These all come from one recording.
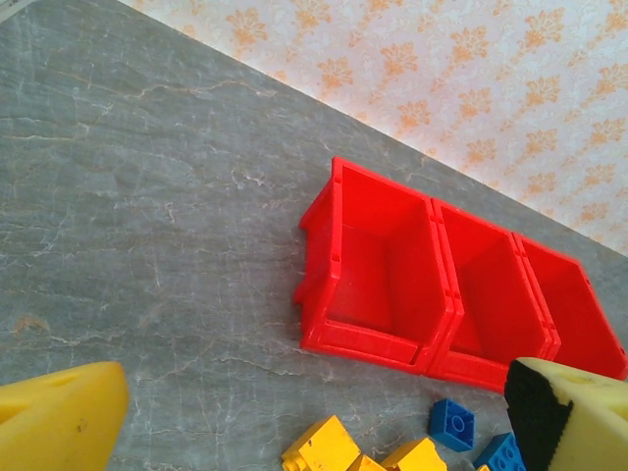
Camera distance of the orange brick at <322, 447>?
approximately 10.4 in

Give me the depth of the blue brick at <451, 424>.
approximately 13.2 in

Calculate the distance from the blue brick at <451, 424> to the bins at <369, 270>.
approximately 6.5 in

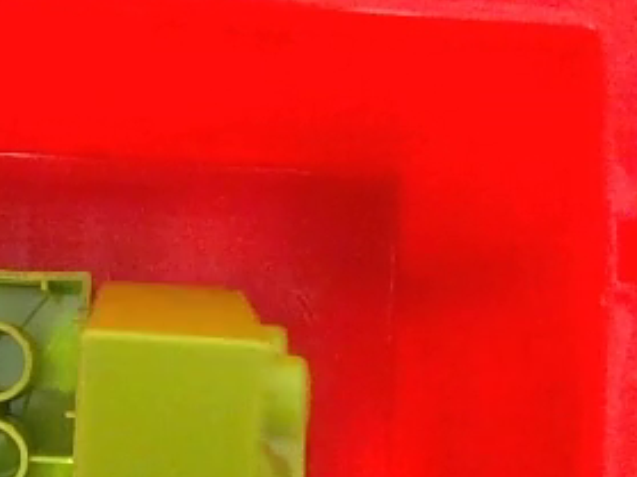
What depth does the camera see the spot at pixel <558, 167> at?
approximately 4.6 in

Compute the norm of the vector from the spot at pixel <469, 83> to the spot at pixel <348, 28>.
approximately 0.8 in

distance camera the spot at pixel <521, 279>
approximately 4.9 in

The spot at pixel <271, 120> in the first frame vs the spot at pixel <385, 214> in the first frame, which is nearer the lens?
the spot at pixel <385, 214> in the first frame

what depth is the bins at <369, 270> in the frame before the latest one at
approximately 16.6 in

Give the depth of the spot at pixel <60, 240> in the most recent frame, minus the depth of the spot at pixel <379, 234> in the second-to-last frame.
-11.2 in

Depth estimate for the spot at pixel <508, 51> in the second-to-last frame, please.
approximately 21.2 in

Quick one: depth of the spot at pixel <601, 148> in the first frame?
approximately 25.1 in

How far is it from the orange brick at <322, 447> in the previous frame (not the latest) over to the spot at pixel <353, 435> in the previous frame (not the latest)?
approximately 2.3 in

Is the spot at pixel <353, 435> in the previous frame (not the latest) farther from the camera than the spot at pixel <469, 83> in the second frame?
yes

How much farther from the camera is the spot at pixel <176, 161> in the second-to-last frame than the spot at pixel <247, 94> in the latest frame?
10.2 in

